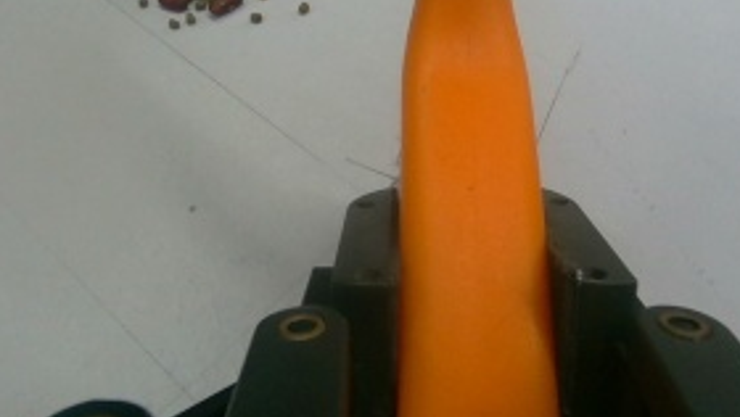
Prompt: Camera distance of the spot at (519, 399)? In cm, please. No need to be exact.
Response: about 8 centimetres

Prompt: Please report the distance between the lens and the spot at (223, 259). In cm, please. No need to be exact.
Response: about 21 centimetres

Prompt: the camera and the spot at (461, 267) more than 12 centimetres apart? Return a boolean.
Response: false

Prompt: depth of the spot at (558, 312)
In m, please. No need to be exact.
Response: about 0.08 metres

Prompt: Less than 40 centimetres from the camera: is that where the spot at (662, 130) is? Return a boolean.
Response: true

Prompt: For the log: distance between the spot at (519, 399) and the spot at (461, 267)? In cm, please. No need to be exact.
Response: about 2 centimetres

